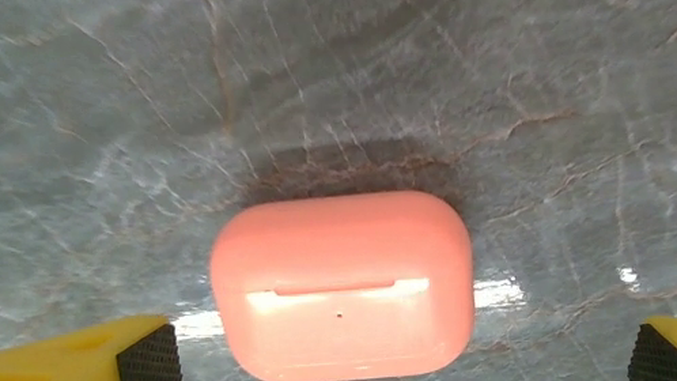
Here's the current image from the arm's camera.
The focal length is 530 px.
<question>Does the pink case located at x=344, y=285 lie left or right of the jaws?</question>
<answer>left</answer>
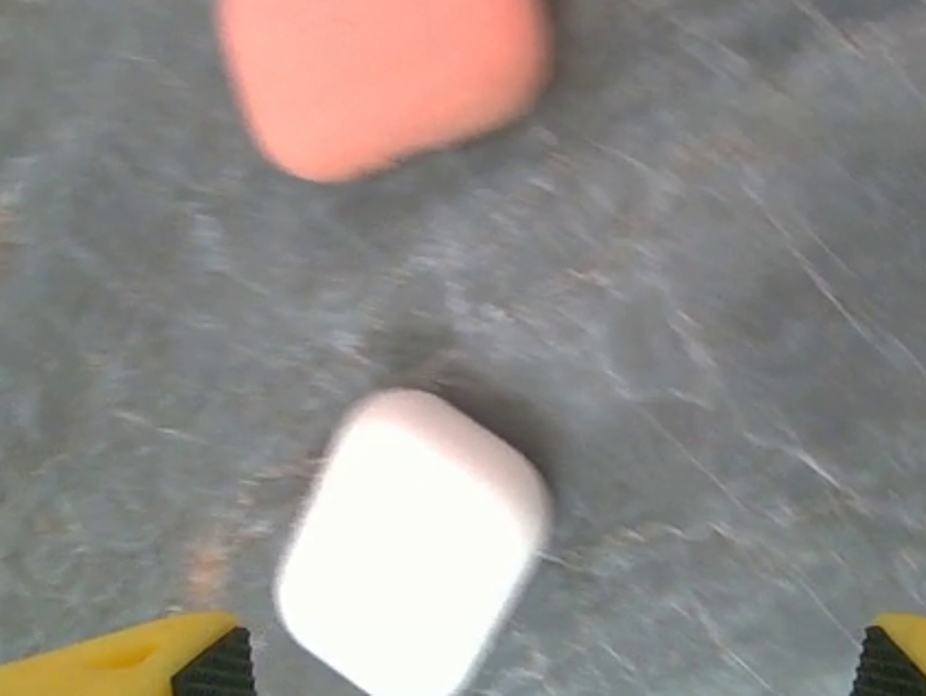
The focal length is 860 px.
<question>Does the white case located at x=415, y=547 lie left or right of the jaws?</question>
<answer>left</answer>
